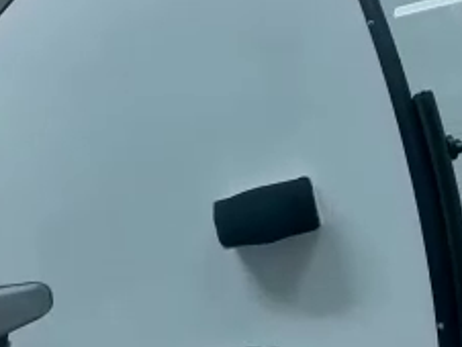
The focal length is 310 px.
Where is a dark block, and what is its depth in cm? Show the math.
Position in the image: (268, 213)
Endpoints: (214, 226), (316, 203)
Size in the image = √((316 - 214)² + (226 - 203)²) = 105 px
Real size ≈ 10.4 cm
Depth = focal length · real size / size in the image = 310 · 10.4 / 105 = 30.7 cm
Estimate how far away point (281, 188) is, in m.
0.29
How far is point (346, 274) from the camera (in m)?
0.30
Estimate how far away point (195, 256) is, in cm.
36.0
